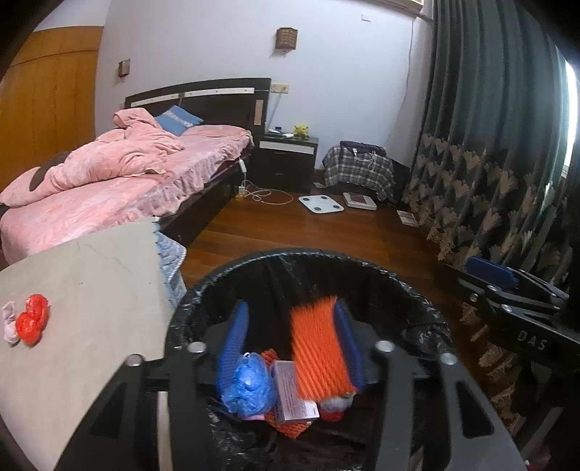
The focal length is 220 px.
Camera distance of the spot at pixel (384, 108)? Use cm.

About 166.7 cm

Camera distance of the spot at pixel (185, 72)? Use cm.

About 163.2 cm

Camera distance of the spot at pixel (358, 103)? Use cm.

About 168.7 cm

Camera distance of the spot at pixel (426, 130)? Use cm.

About 142.0 cm

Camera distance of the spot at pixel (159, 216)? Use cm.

About 86.1 cm

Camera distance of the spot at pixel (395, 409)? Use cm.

About 4.5 cm

